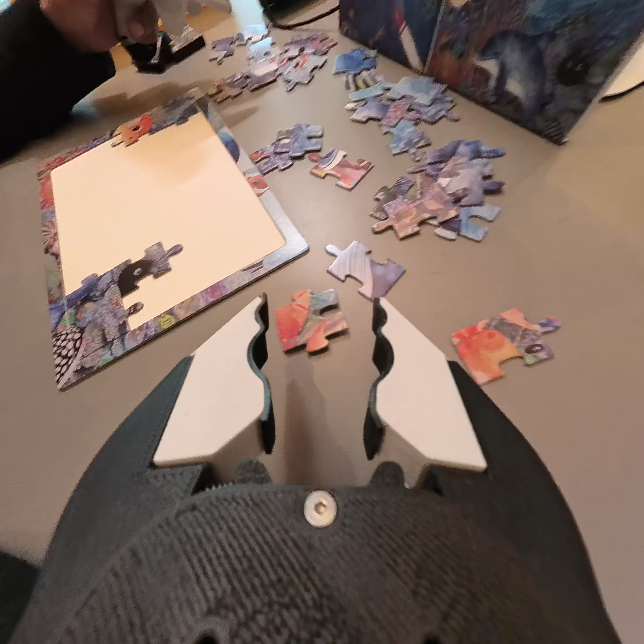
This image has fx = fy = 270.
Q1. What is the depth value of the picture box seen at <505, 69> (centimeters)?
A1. approx. 21.7 cm

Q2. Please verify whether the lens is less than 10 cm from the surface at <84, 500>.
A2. yes

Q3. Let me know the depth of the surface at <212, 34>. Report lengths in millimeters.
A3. approx. 387 mm

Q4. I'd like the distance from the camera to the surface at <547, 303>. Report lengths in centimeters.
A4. approx. 16.7 cm

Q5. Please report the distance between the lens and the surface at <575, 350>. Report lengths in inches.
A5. approx. 6.1 in

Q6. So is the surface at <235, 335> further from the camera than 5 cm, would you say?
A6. yes

